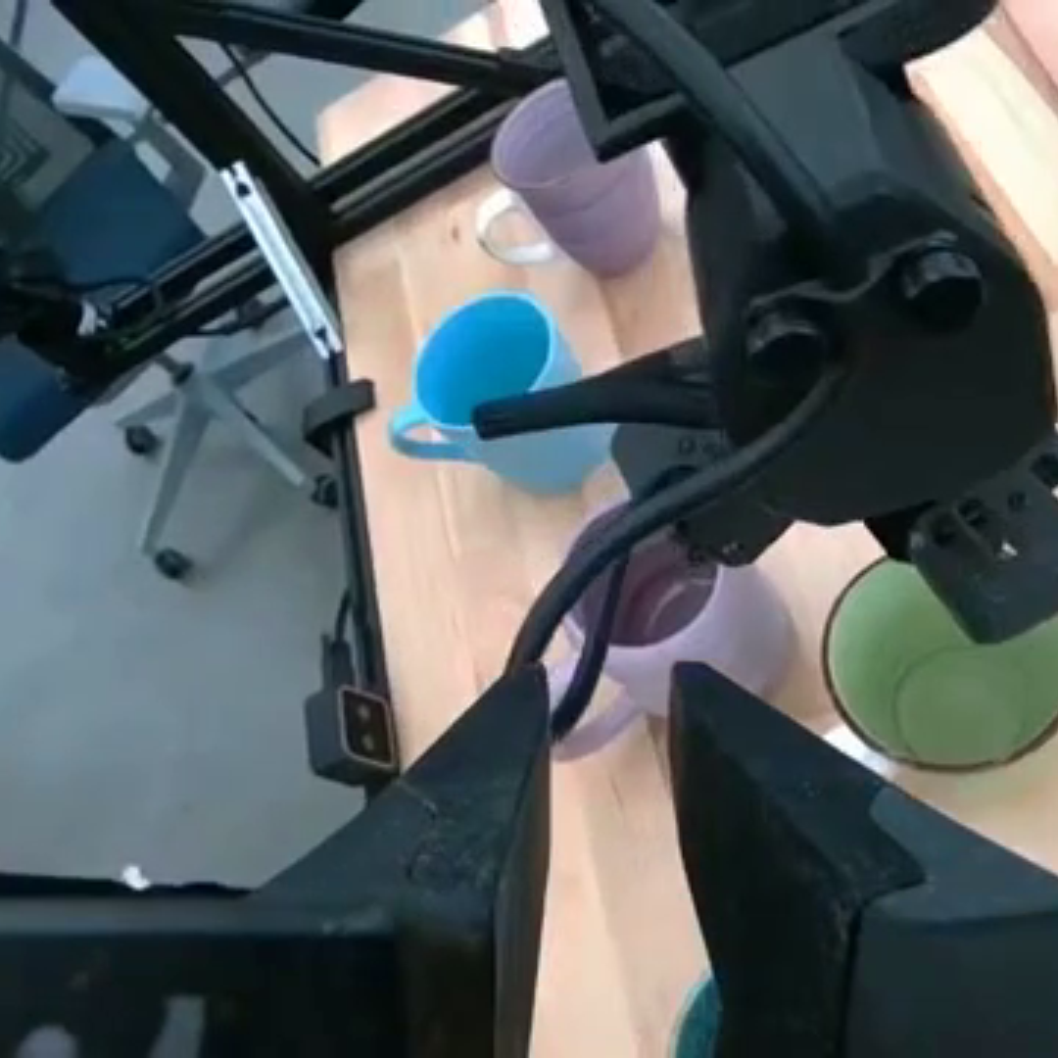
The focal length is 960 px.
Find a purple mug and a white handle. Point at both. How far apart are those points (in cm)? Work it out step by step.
Purple mug: pixel (589, 201), depth ≈ 55.9 cm
White handle: pixel (539, 251), depth ≈ 61.8 cm
Difference across the image ≈ 3.1 cm
Depth difference = 61.8 − 55.9 = 5.9 cm
Straight-line distance = √(difference across the image² + depth difference²) = √(3.1² + 5.9²) = 6.7 cm
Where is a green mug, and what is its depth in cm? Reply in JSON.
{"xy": [956, 703], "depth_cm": 42.2}
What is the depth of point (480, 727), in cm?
8.8
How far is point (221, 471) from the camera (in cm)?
202.6
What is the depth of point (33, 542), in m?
2.23
